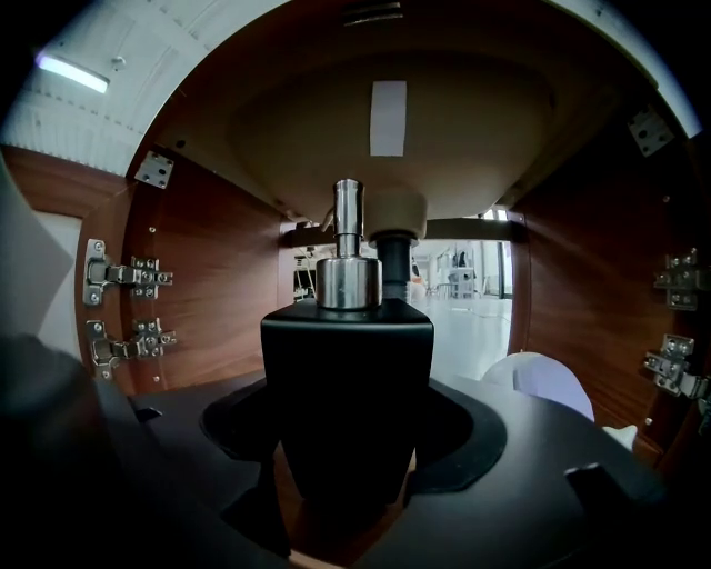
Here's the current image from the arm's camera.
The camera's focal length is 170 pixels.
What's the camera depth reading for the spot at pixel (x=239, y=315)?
~28 cm

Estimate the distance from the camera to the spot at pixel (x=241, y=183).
~25 cm

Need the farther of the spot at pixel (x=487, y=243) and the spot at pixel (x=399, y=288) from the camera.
the spot at pixel (x=487, y=243)

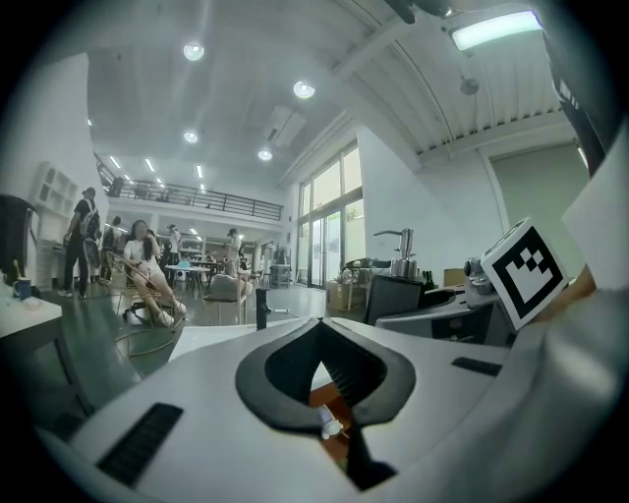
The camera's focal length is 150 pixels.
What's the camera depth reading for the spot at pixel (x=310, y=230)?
~525 cm

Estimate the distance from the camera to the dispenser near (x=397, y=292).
~15 cm

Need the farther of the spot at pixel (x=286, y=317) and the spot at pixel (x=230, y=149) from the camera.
the spot at pixel (x=230, y=149)

